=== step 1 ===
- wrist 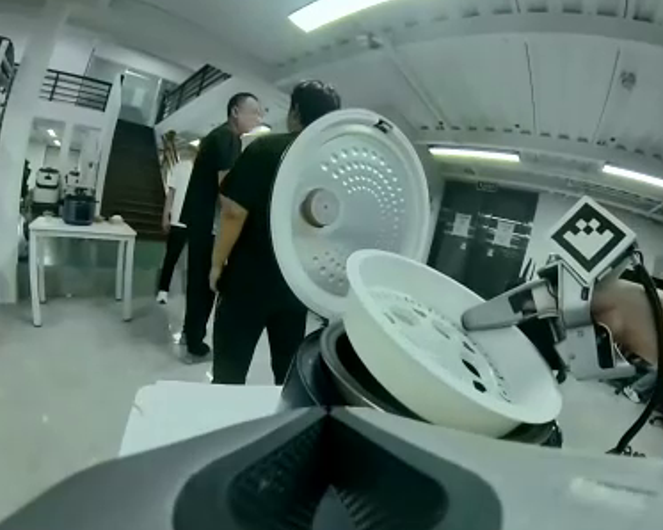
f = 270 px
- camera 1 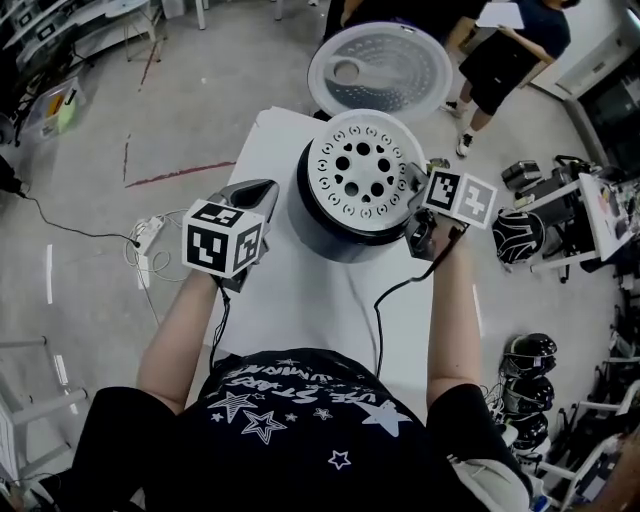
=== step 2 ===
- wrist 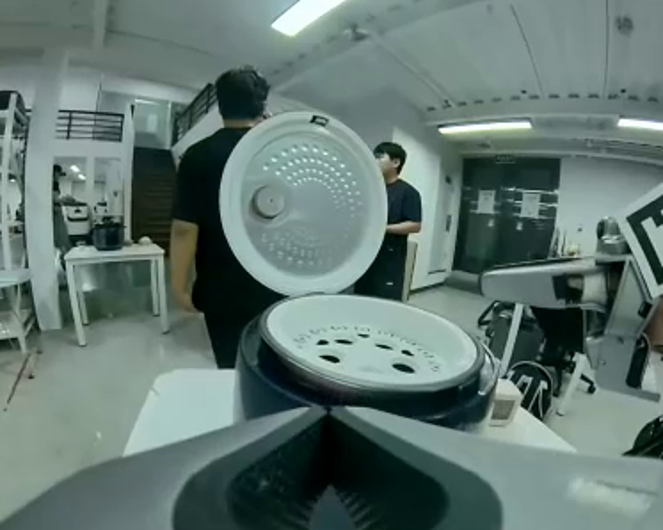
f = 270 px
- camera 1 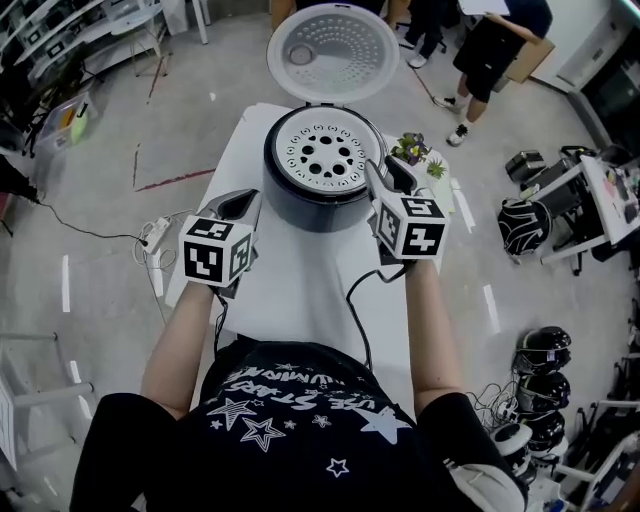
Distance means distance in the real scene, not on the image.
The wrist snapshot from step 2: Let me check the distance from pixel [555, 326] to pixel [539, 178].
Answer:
515 cm
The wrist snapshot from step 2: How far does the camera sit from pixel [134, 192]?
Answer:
The depth is 373 cm.
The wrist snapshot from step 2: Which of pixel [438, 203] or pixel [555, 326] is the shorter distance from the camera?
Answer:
Pixel [555, 326] is the nearer one.
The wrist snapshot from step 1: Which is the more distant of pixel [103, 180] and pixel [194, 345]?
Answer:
Pixel [103, 180] is deeper.
